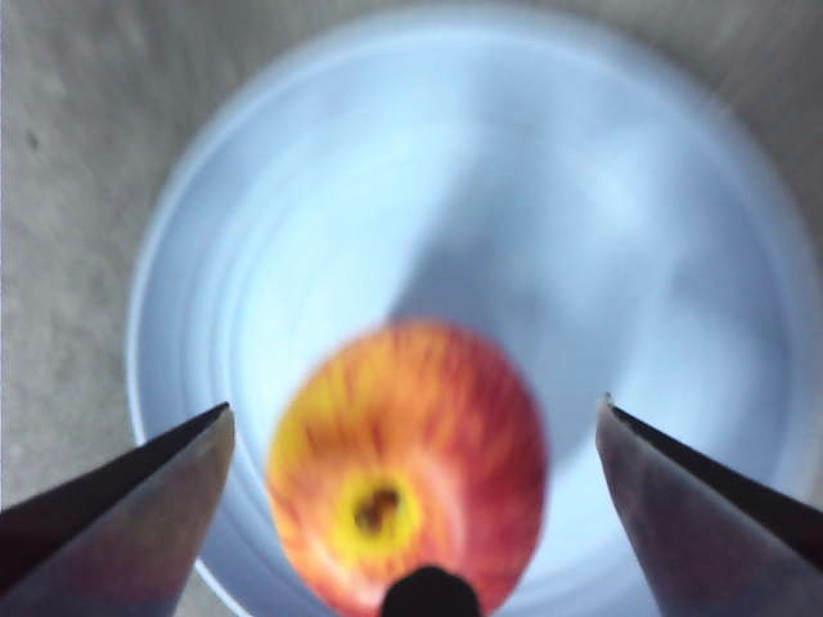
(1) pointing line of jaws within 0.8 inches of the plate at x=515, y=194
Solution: No.
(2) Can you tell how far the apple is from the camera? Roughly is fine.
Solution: 5 inches.
